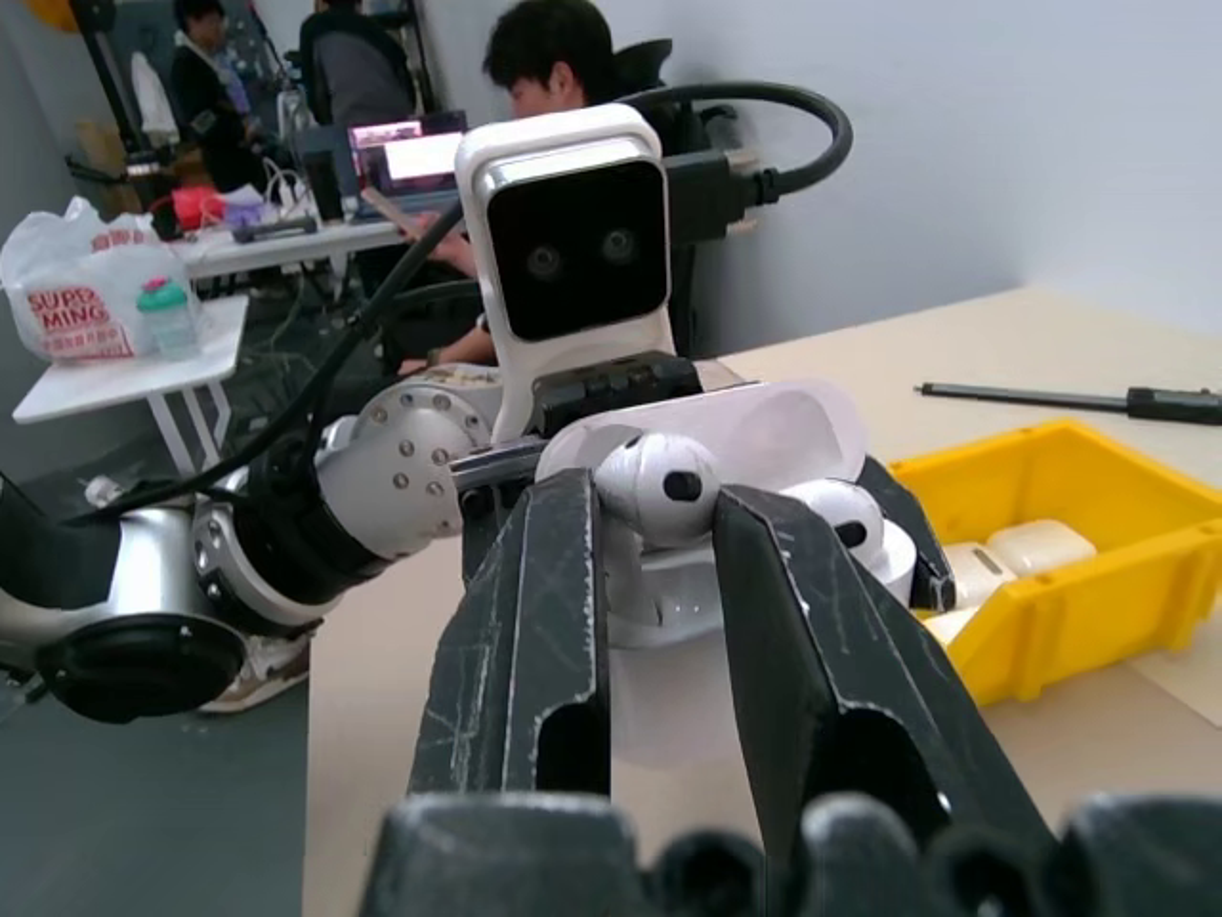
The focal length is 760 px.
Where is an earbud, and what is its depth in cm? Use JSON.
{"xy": [657, 486], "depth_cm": 9.9}
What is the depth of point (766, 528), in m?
0.08
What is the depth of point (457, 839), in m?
0.04
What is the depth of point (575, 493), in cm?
8.2
